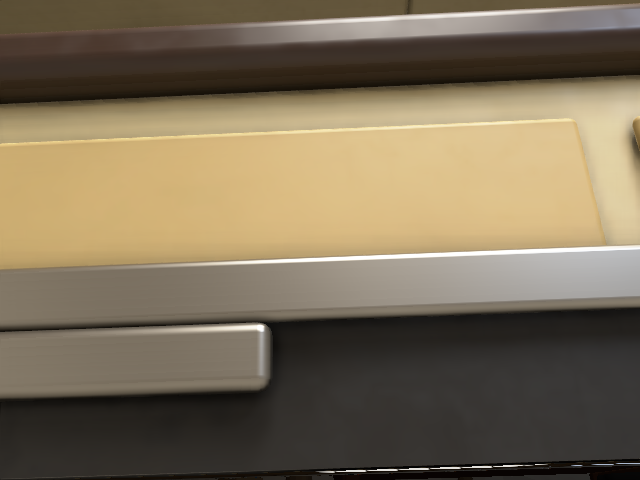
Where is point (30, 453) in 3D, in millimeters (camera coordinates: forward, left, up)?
(340, 165, -121)

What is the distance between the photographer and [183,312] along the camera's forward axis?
34.8 centimetres

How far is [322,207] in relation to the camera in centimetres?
40.2

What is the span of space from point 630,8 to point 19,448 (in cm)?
50.6

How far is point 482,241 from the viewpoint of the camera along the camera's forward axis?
1.272ft

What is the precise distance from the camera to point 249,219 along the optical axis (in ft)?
1.313

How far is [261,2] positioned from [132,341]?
1.190m

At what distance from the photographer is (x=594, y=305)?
0.343 m

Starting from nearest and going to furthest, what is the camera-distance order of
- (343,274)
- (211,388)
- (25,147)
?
1. (211,388)
2. (343,274)
3. (25,147)

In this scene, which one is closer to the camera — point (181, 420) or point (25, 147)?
point (181, 420)

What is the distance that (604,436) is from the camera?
332mm

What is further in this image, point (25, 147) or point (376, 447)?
point (25, 147)

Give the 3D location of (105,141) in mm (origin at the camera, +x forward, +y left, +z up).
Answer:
(431, 155, 71)

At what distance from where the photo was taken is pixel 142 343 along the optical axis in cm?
33.9

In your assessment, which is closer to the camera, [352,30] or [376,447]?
[376,447]

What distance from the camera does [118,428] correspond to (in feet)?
1.128

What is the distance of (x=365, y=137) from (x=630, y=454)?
25.4 centimetres

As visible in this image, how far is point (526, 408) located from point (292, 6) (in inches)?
48.52

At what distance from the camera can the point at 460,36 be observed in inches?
17.26

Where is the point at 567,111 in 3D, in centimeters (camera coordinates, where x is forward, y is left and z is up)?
(44.3, -18.3, 9.5)

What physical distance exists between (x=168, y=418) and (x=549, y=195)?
280mm

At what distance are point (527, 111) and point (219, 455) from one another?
321mm

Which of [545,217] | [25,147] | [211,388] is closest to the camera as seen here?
[211,388]
